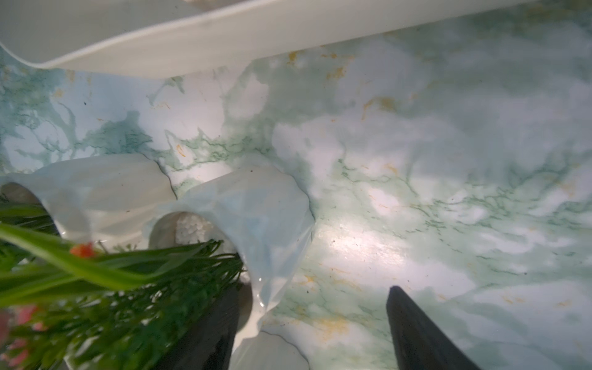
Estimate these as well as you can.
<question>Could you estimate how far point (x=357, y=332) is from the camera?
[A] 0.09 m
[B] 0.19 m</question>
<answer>B</answer>
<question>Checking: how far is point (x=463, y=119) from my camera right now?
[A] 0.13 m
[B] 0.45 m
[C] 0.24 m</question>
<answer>A</answer>
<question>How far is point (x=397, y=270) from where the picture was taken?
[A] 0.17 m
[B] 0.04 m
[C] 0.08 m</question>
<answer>A</answer>
